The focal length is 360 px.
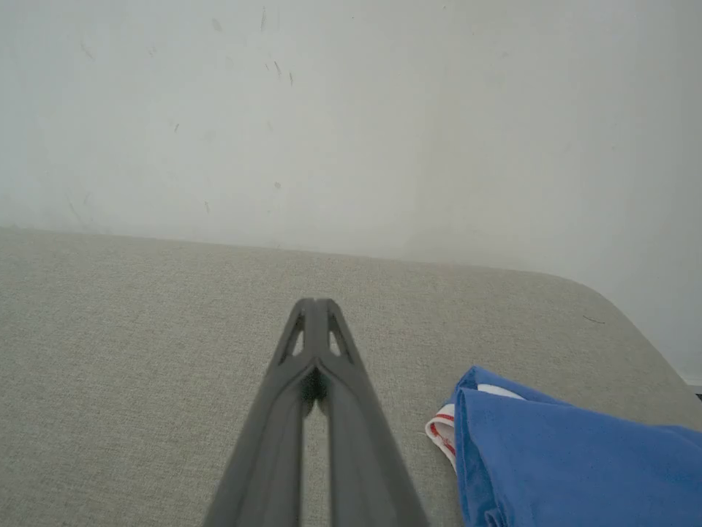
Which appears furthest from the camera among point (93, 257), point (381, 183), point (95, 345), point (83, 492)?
point (381, 183)

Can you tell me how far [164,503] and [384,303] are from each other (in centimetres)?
24.5

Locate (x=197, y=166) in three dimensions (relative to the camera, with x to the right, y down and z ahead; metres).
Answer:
(-0.239, -0.150, 0.540)

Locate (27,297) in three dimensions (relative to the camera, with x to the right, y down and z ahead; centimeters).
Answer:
(-31.8, 3.4, 32.2)

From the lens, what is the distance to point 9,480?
0.617 ft

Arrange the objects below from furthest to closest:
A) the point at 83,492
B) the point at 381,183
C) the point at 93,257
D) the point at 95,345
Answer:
the point at 381,183 > the point at 93,257 > the point at 95,345 > the point at 83,492

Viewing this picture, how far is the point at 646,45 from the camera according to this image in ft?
1.373

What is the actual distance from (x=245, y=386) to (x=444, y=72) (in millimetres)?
420

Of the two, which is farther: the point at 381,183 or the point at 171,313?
the point at 381,183

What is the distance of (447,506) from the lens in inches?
8.25

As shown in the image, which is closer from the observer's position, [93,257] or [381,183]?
[93,257]

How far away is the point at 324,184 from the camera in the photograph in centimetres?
54.4

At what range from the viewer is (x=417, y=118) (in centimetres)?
48.2

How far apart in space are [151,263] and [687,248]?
75.4 cm

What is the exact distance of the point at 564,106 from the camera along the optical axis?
466 mm

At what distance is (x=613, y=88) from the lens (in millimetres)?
449

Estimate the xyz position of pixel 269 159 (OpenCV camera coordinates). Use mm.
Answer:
(-121, -155, 527)

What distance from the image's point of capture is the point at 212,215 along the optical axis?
0.585 m

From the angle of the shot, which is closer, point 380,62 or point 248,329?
point 248,329

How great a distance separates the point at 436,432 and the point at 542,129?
1.377 feet

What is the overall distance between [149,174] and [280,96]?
255 millimetres

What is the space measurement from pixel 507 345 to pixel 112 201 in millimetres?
631

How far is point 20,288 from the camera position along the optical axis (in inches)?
13.10
